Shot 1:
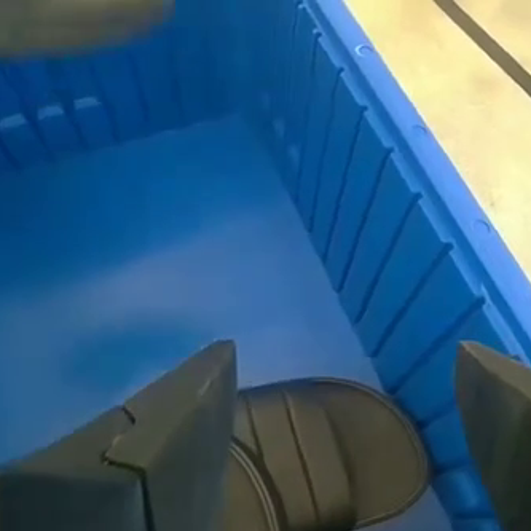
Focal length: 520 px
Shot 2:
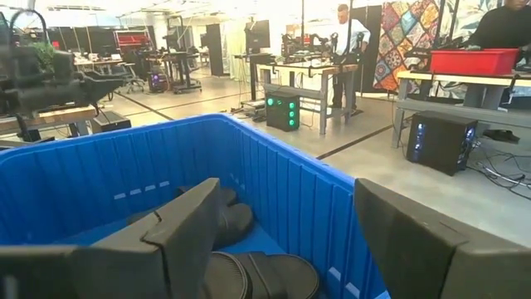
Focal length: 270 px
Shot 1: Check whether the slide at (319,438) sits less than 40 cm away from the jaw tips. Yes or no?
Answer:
yes
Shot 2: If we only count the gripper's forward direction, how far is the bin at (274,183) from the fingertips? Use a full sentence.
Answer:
For the fingertips to be even with the bin at (274,183), the arm must advance 30.7 cm.
